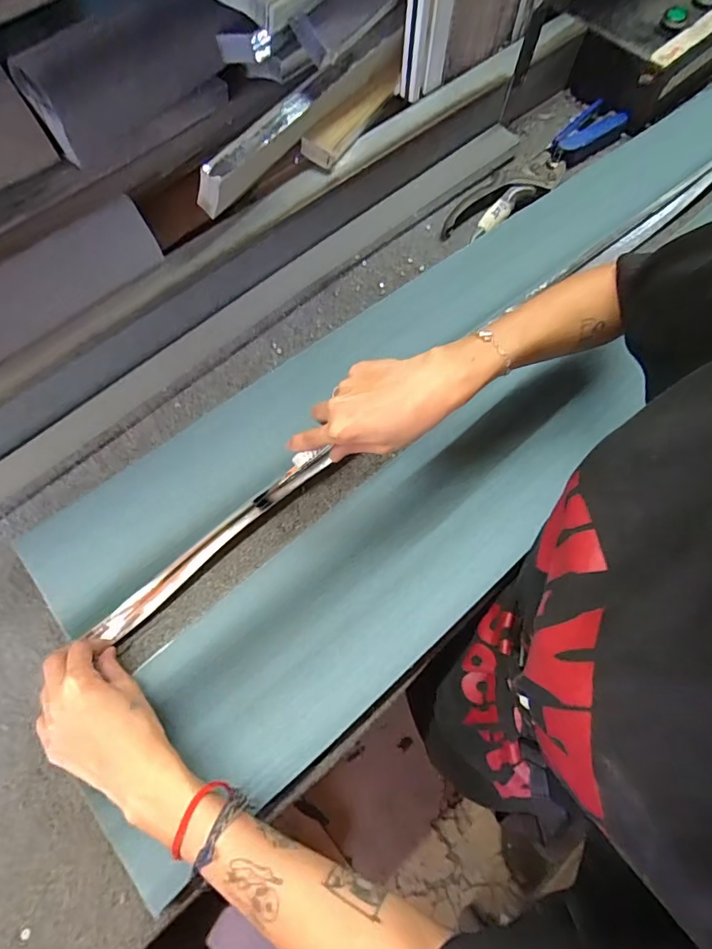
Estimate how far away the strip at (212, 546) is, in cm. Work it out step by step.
Edges: (101, 639), (329, 446)
True span ~ 27.2 cm
Span in pixels = sqrt((329 - 101)**2 + (639 - 446)**2) = 299 px
Focal length ~ 500 px
Distance = focal length * true span / span in pixels = 500 * 27.2 / 299 = 45.5 cm
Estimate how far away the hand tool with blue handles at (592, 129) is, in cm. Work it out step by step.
Edges: (555, 161), (618, 111)
True span ~ 10.0 cm
Span in pixels = sqrt((618 - 555)**2 + (161 - 111)**2) = 80 px
Distance = focal length * true span / span in pixels = 500 * 10.0 / 80 = 62.5 cm
